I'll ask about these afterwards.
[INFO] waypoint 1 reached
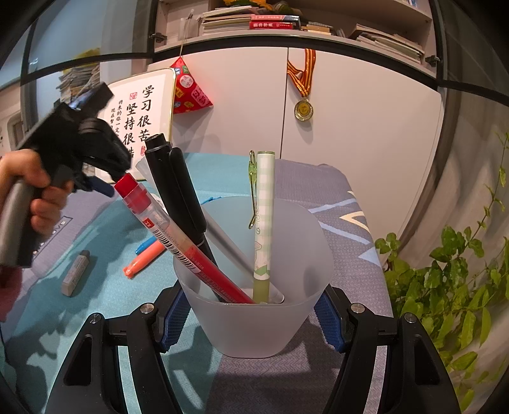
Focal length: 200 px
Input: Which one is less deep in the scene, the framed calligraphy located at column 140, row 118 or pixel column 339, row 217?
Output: Pixel column 339, row 217, by the look of it.
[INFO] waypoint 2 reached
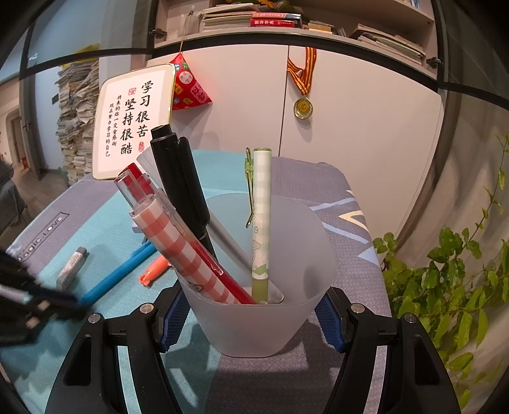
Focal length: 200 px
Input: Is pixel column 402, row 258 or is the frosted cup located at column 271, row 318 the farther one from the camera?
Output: That would be pixel column 402, row 258.
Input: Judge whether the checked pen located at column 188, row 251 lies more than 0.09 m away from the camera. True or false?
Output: false
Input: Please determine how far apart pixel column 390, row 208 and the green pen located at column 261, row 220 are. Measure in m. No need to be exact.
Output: I'd say 0.69 m.
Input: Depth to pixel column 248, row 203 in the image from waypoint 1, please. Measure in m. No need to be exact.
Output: Estimated at 0.11 m.
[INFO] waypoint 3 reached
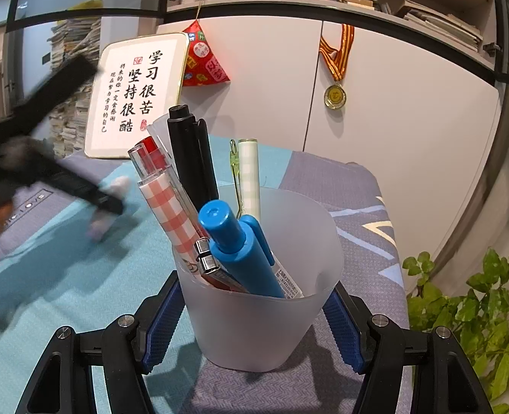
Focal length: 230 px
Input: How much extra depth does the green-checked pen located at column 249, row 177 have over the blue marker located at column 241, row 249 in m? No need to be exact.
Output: That's about 0.05 m.
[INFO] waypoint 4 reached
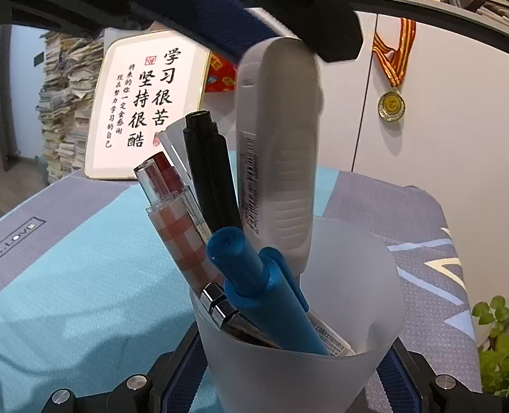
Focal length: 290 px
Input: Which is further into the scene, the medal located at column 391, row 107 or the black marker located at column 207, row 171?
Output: The medal, it's more distant.
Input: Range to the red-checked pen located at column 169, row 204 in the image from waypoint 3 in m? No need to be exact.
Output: Close to 0.07 m.
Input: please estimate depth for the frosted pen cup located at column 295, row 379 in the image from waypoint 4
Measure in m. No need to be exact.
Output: The frosted pen cup located at column 295, row 379 in the image from waypoint 4 sits about 0.07 m away.
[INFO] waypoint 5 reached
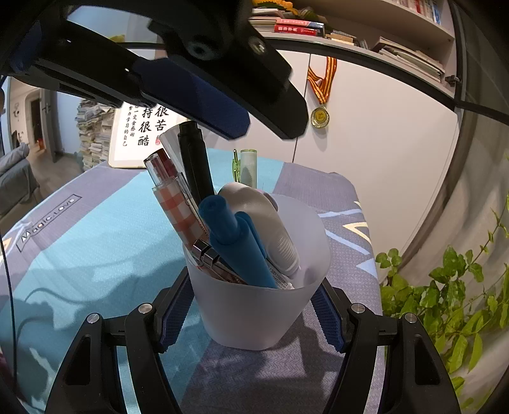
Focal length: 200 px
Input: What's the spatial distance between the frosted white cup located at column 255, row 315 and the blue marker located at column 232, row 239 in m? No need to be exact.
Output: 0.05 m or so.
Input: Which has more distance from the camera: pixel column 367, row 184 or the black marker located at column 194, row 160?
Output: It's pixel column 367, row 184.
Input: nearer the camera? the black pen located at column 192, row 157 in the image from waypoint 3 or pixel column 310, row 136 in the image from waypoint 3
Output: The closer one is the black pen located at column 192, row 157 in the image from waypoint 3.
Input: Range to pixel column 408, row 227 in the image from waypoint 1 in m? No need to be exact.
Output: Maybe 0.60 m.
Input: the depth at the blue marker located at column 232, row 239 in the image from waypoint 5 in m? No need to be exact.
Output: Somewhere near 0.06 m.
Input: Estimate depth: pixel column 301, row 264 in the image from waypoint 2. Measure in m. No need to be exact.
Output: Roughly 0.11 m.
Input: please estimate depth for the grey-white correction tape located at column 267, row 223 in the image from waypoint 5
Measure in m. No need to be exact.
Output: Maybe 0.08 m.
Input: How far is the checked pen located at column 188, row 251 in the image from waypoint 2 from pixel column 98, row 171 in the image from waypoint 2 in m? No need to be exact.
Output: 0.41 m
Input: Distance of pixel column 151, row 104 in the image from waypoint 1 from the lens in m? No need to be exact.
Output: Approximately 0.30 m.
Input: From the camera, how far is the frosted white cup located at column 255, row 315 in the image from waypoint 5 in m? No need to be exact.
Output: I'd say 0.08 m.
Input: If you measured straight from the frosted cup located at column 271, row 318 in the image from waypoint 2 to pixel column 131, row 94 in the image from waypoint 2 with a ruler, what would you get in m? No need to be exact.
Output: Roughly 0.44 m in a straight line.
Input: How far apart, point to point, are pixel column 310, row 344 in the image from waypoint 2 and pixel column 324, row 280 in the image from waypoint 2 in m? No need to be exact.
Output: approx 0.08 m
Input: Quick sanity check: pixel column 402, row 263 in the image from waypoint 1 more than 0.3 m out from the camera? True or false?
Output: true
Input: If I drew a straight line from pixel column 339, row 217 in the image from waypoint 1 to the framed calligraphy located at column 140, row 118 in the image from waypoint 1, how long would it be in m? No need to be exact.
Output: They're about 0.40 m apart.
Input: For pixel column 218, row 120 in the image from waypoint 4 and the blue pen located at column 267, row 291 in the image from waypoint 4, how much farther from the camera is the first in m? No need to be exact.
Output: Something like 0.65 m.
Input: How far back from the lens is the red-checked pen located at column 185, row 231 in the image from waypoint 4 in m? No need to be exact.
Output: The camera is 0.07 m from the red-checked pen located at column 185, row 231 in the image from waypoint 4.
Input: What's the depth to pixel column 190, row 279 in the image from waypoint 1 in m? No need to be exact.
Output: Close to 0.09 m.
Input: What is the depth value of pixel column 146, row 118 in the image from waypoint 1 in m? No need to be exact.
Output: About 0.31 m.
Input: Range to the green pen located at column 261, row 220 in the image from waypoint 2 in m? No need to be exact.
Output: Somewhere near 0.10 m.
